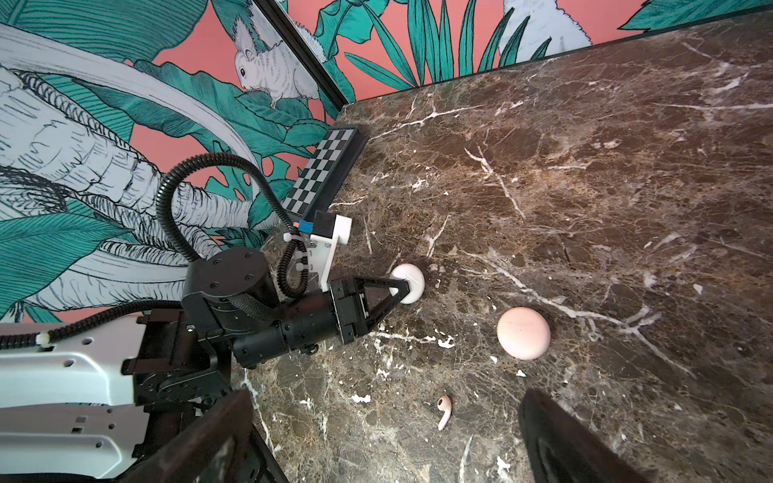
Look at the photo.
Would the centre of the photo get closer to the pink round puck if the pink round puck were nudged slightly leftward? Answer in JSON. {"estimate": "yes"}
The pink round puck would vanish from the frame earliest under a pan in which direction, right or left? Answer in JSON. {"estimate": "left"}
If this photo were flipped upside down, would the tiny whitish plastic earbud at pixel (444, 403) appear above the pink round puck? Answer in JSON. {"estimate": "yes"}
If you crop this photo a little at a time from the bottom edge, which of the tiny whitish plastic earbud at pixel (444, 403) or the pink round puck gets cut off first? Answer in JSON. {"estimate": "the tiny whitish plastic earbud"}
